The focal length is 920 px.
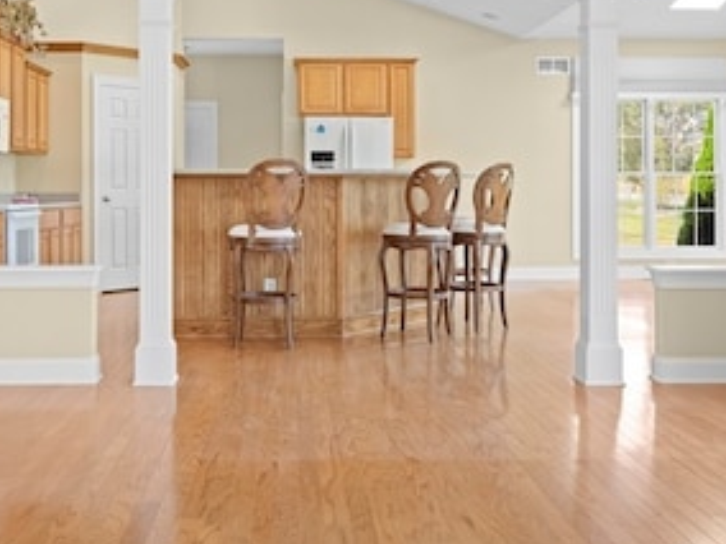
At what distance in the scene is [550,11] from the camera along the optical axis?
8648mm

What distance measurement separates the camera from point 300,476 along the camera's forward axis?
3.34 metres

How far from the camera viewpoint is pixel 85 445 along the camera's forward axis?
145 inches

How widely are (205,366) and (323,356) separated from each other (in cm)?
76

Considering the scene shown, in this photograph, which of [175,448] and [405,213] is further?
[405,213]

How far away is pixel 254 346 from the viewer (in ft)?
19.7

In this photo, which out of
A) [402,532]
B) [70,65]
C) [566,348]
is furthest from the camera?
[70,65]

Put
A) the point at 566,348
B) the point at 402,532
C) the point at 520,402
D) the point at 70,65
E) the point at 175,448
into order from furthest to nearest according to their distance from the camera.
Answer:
the point at 70,65
the point at 566,348
the point at 520,402
the point at 175,448
the point at 402,532

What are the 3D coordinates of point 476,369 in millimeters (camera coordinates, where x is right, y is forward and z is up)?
(639, 5357, -542)

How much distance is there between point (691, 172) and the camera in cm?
1043

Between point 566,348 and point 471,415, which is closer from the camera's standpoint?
point 471,415

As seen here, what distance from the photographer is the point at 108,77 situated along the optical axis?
29.6 feet

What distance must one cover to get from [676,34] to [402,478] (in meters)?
8.24

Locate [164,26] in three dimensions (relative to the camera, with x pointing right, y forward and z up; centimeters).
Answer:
(-105, 469, 130)

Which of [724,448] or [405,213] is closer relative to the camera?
[724,448]

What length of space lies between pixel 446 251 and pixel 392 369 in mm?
1588

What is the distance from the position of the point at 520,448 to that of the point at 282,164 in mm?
2542

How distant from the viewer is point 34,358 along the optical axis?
478 centimetres

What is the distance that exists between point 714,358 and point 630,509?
7.51 ft

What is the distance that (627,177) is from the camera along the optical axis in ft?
34.2

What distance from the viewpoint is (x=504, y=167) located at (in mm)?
6749

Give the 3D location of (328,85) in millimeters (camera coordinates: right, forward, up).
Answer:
(-378, 9726, 2018)

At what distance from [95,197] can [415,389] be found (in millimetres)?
5236
